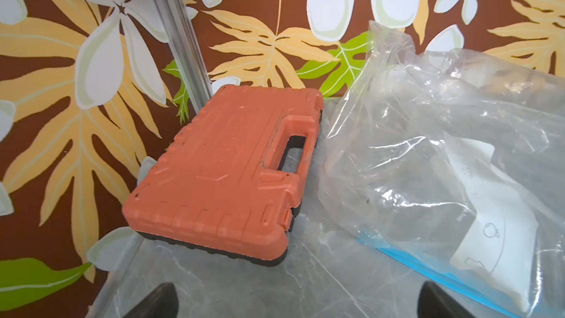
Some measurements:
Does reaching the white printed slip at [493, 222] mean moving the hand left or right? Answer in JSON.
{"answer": "right"}
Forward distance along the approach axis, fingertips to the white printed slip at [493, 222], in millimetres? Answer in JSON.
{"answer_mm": 70}
